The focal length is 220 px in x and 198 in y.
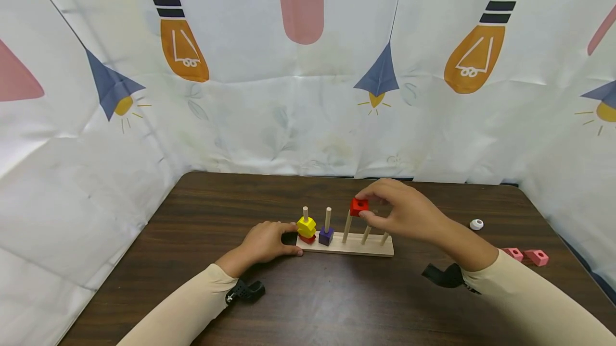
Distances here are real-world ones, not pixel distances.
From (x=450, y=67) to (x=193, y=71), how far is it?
50.7cm

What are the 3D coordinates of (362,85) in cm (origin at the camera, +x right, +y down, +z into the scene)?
(9.8, -21.1, 47.9)

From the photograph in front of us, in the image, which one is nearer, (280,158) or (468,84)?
(468,84)

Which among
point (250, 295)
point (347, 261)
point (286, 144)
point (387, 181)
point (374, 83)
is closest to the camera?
point (387, 181)

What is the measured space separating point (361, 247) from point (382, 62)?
419 millimetres

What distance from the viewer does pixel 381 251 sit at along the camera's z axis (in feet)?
1.612

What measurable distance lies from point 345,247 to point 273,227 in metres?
0.169

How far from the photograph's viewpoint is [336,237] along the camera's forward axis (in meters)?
0.516

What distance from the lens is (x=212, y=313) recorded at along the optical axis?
0.366m

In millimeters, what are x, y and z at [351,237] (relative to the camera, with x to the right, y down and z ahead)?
(80, 166, 515)

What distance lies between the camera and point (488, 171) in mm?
633

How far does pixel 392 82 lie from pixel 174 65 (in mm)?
447

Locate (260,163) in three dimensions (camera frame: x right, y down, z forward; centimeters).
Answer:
(-16.5, -3.2, 65.5)

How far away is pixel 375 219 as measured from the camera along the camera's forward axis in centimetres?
34.0

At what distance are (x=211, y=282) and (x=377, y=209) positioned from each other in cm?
31.1

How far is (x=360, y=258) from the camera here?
497mm

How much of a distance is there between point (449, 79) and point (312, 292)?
53.9cm

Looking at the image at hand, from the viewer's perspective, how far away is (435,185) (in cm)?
67.3

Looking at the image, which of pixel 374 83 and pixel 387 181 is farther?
pixel 374 83

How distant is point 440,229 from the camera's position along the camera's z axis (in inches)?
11.88

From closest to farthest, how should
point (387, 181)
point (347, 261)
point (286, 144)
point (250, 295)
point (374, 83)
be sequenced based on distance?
point (387, 181), point (250, 295), point (374, 83), point (347, 261), point (286, 144)

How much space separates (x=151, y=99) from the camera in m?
0.510

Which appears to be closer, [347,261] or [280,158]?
[347,261]
